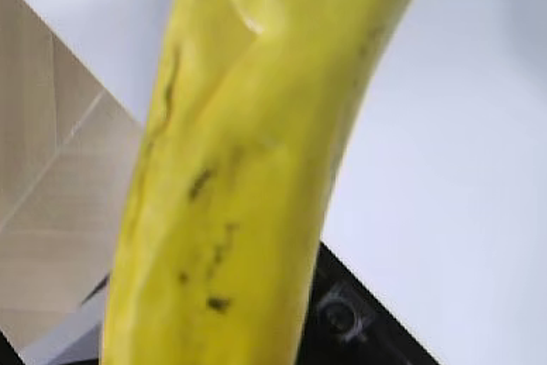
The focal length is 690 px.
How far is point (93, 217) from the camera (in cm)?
127.7
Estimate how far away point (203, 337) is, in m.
0.098
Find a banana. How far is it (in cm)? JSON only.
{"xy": [274, 44], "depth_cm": 9.2}
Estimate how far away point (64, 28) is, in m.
0.343
